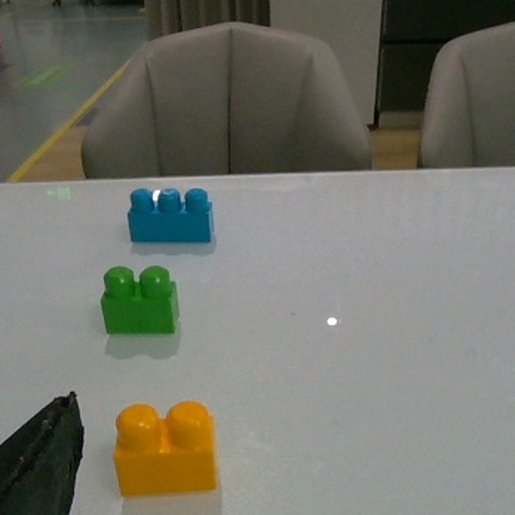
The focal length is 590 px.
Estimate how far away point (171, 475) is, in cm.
38.2
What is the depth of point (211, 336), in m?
0.55
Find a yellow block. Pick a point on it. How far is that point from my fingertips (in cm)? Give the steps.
Where the fingertips would meet: at (304, 387), depth: about 10.2 cm
Yellow block: at (166, 445), depth: about 37.5 cm
Forward = object depth - fingertip depth = 37.5 - 10.2 = 27.3 cm
Right of the fingertips: about -6.3 cm
Down from the fingertips: about 9.5 cm
Distance = sqrt(forward^2 + right^2 + down^2) = sqrt(27.3^2 + (-6.3)^2 + 9.5^2) = 29.6 cm
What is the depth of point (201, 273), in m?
0.65
